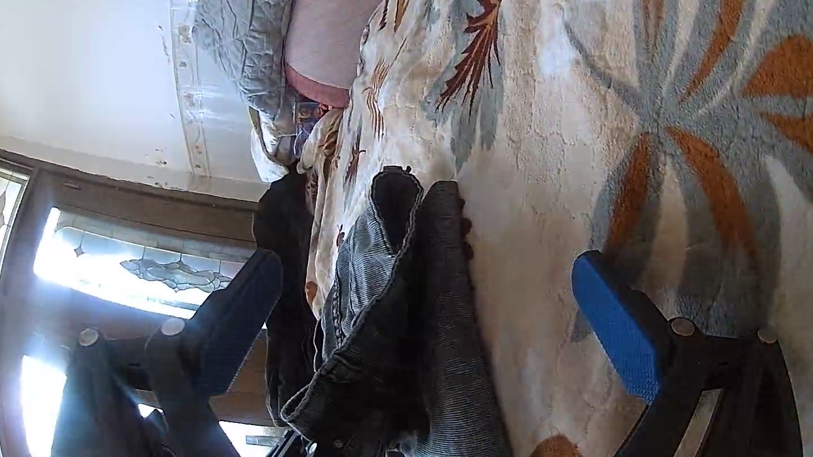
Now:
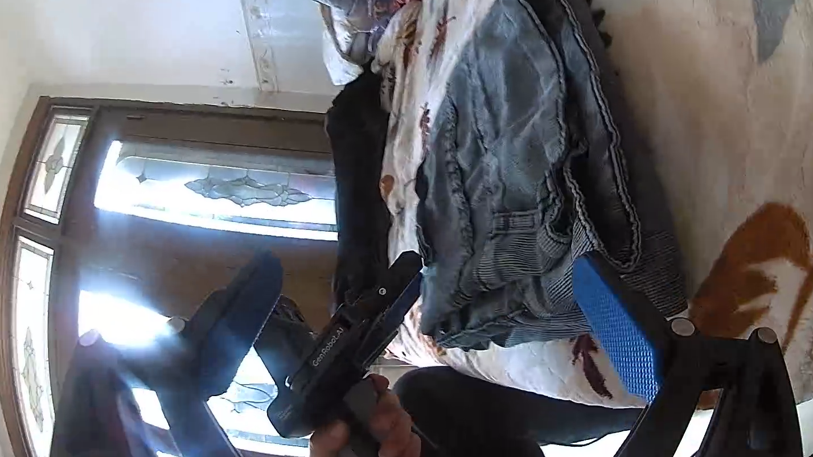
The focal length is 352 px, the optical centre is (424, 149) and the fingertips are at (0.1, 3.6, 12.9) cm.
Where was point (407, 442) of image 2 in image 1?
out of view
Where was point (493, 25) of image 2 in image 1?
[365, 222]
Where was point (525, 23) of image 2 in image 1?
[378, 237]
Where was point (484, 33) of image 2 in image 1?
[359, 227]
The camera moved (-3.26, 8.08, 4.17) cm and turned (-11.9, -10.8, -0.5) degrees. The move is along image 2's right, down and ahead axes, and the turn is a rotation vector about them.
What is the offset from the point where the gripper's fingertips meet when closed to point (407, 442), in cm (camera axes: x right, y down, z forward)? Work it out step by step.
Same point in image 1: out of view, so can't triangulate
Depth by eye ≈ 20.1 cm
Right of the camera ≈ -1.3 cm
Down from the camera ≈ 22.6 cm
Offset = (right, down, depth) - fingertips = (-1.3, 22.6, 20.1) - (0.1, 3.6, 12.9) = (-1.4, 19.0, 7.2) cm
Between the fingers? no
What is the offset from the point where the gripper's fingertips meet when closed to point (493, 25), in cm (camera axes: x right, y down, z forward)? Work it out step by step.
Same point in image 1: (365, 222)
Lens distortion: too large to triangulate
Depth by eye ≈ 20.6 cm
Right of the camera ≈ 4.3 cm
Down from the camera ≈ -7.8 cm
Offset = (right, down, depth) - fingertips = (4.3, -7.8, 20.6) - (0.1, 3.6, 12.9) = (4.2, -11.4, 7.7) cm
Between the fingers? no
